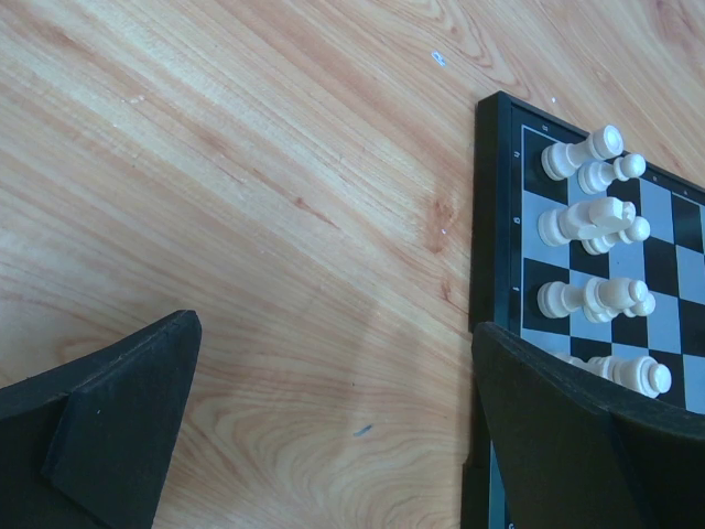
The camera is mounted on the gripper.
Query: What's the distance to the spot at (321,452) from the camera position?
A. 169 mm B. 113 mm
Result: A.
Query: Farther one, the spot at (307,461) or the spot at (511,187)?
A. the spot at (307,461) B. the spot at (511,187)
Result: B.
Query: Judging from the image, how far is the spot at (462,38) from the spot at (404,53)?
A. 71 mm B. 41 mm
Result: B.
